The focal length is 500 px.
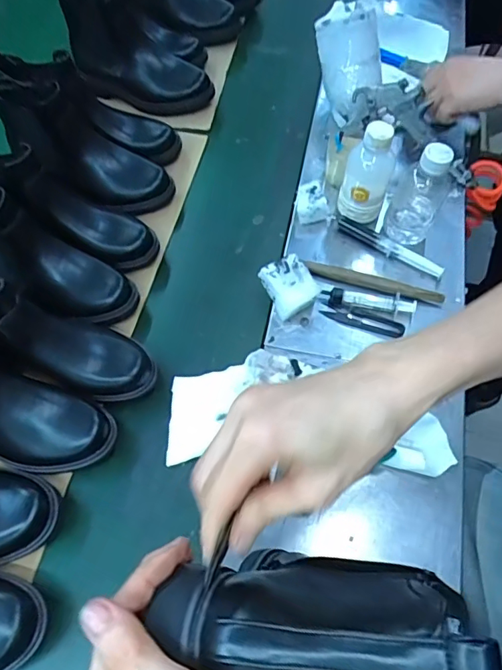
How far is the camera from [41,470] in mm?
531

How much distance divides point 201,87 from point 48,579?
0.72 meters

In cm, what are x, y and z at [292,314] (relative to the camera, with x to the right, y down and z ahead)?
(4.9, -2.5, 59.9)

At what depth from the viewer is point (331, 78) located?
27.82 inches

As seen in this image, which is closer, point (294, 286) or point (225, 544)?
point (225, 544)

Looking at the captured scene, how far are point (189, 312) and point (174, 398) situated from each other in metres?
0.14

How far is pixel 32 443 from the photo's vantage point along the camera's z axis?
0.53 meters

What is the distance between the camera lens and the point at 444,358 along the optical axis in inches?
10.28

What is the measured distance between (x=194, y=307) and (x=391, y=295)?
10.17 inches

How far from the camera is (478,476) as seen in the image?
0.54 m

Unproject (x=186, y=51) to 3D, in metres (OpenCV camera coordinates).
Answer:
(-0.110, -0.484, 0.852)

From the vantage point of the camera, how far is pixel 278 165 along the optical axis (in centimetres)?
74.5

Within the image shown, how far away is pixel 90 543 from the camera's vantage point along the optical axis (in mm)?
540

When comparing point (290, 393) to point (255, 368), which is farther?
point (255, 368)

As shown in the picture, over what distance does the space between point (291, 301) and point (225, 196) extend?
26.1 cm

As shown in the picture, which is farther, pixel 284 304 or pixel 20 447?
pixel 284 304

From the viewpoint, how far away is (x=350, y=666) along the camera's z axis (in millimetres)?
221

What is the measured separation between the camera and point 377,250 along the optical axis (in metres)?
0.65

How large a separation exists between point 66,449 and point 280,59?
0.76m

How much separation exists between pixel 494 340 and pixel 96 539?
0.46m

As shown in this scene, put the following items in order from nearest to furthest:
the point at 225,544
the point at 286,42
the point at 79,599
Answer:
the point at 225,544, the point at 79,599, the point at 286,42

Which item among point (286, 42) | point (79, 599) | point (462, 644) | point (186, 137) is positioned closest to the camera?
point (462, 644)

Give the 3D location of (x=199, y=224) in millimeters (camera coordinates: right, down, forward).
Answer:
(-77, -167, 753)
